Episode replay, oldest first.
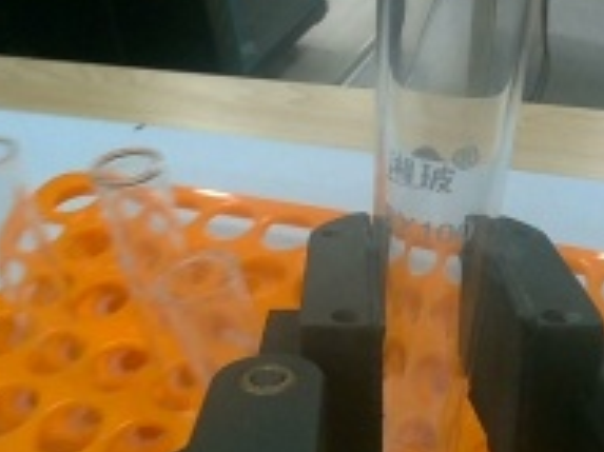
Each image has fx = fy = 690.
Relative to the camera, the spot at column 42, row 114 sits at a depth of 44.5 centimetres.
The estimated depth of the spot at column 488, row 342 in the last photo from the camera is 8.5 centimetres.
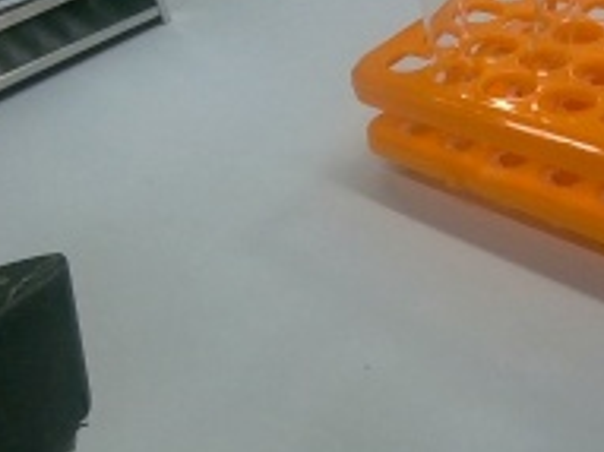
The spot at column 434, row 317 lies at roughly 22.5 centimetres from the camera.
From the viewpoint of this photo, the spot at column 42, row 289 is 8.0 centimetres away.
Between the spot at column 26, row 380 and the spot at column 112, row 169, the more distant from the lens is the spot at column 112, row 169.
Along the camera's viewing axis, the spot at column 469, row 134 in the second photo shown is 23.9 centimetres out.
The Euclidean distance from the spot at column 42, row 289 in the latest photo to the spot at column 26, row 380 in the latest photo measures 1.0 centimetres.
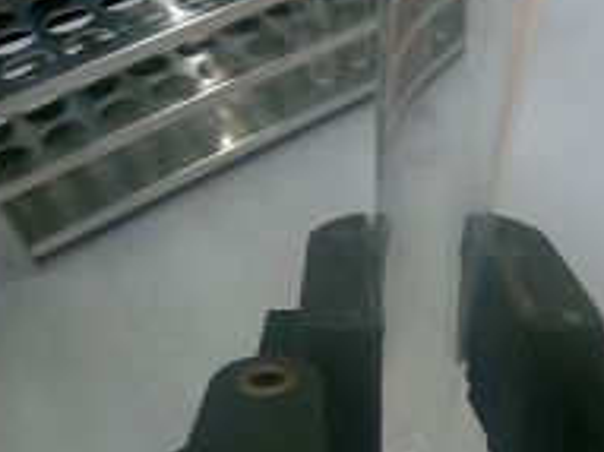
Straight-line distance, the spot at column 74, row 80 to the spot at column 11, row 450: 13.1 centimetres.
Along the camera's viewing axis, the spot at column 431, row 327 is 8.6 centimetres out.
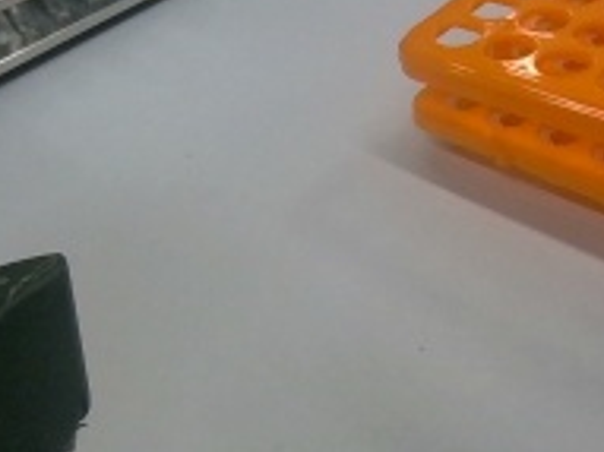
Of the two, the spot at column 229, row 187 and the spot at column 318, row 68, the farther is the spot at column 318, row 68.
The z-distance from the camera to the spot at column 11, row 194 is 32.9 centimetres.
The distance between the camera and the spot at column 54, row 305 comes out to 8.4 centimetres.
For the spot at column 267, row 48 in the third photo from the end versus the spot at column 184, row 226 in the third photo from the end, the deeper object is the spot at column 267, row 48 in the third photo from the end.
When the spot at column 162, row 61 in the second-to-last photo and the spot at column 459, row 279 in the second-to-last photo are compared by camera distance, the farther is the spot at column 162, row 61 in the second-to-last photo.
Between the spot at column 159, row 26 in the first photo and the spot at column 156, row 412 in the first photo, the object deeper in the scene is the spot at column 159, row 26 in the first photo.
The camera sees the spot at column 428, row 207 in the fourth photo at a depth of 26.4 centimetres.
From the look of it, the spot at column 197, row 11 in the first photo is 156.6 centimetres from the camera.
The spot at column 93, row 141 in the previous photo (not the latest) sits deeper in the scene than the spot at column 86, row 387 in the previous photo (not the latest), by 3.7 centimetres.
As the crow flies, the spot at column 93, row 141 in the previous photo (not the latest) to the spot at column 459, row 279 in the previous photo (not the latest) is 22.7 centimetres.
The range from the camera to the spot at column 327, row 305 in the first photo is 8.1 centimetres.
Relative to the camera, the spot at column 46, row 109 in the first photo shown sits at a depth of 49.8 centimetres.
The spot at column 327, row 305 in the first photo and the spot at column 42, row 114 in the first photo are 40.5 centimetres apart.
